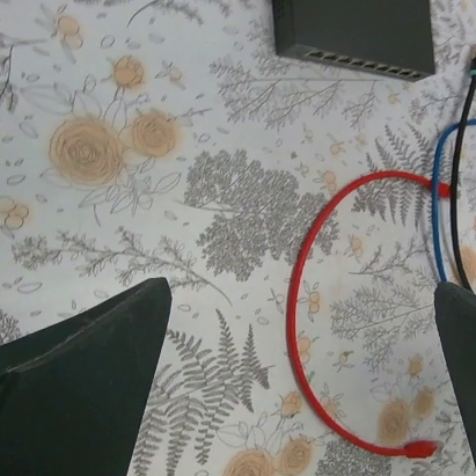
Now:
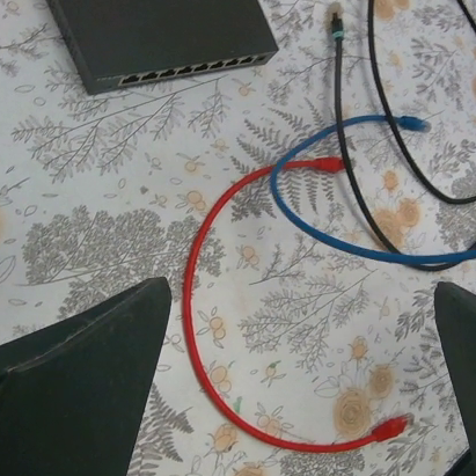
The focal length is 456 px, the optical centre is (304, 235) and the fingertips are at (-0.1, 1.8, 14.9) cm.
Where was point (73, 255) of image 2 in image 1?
[224, 191]
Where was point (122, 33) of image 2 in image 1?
[325, 12]
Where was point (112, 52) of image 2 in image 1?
[314, 26]
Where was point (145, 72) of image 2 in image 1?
[331, 52]
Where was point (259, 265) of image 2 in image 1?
[361, 259]
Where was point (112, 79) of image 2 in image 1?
[306, 48]
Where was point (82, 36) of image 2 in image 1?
[295, 2]
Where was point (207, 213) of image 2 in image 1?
[335, 195]
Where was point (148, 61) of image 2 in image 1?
[338, 45]
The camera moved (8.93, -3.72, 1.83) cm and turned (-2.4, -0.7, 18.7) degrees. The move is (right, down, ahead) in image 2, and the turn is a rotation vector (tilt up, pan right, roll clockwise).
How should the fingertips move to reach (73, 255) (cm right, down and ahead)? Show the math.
Same point in image 1: (224, 191)
Lens distortion: small
Corrected for the turn = (224, 191) rotated by (2.4, 0.7, -18.7) degrees = (216, 199)
Shift in x = 216 - 73 = 143 px
Pixels from centre = 216 - 304 = -88 px
Depth = (focal length * move right - pixels from centre * move ahead) / shift = (456 * 8.93 - (-88) * 1.83) / 143 = (4072.08 - (-161.04)) / 143 = 4233.12 / 143 = 29.6 cm
Right of the camera ~ -15.2 cm
Down from the camera ~ 1.3 cm
Offset = (right, down, depth) - fingertips = (-15.2, 1.3, 29.6) - (-0.1, 1.8, 14.9) = (-15.1, -0.5, 14.7) cm
Between the fingers? no
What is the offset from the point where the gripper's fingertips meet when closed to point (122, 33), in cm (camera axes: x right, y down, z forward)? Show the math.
Same point in image 1: (325, 12)
Lens distortion: small
Corrected for the turn = (325, 12) rotated by (2.4, 0.7, -18.7) degrees = (254, -8)
Shift in x = 254 - 122 = 132 px
Pixels from centre = 254 - 304 = -50 px
Depth = (focal length * move right - pixels from centre * move ahead) / shift = (456 * 8.93 - (-50) * 1.83) / 132 = (4072.08 - (-91.5)) / 132 = 4163.58 / 132 = 31.5 cm
Right of the camera ~ -12.8 cm
Down from the camera ~ -14.2 cm
Offset = (right, down, depth) - fingertips = (-12.8, -14.2, 31.5) - (-0.1, 1.8, 14.9) = (-12.7, -16.0, 16.6) cm
Between the fingers? no
